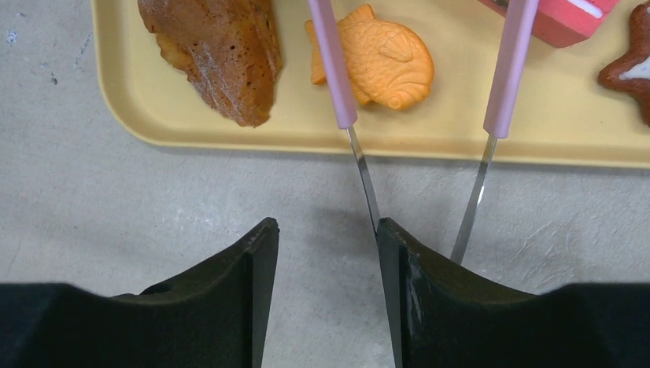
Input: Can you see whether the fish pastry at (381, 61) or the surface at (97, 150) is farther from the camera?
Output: The surface at (97, 150) is the more distant one.
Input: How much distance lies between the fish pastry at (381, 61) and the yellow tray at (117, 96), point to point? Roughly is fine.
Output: Straight line: 14 centimeters.
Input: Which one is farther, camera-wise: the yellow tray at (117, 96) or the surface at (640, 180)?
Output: My answer is the yellow tray at (117, 96).
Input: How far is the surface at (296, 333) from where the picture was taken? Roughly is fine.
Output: Depth: 20 centimeters.
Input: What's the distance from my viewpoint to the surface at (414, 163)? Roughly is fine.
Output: The depth is 17 centimeters.
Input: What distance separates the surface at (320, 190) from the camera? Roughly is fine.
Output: I'd estimate 18 centimeters.
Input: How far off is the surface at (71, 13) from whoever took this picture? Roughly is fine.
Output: Looks like 18 centimeters.
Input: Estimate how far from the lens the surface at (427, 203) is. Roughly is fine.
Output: Approximately 17 centimeters.
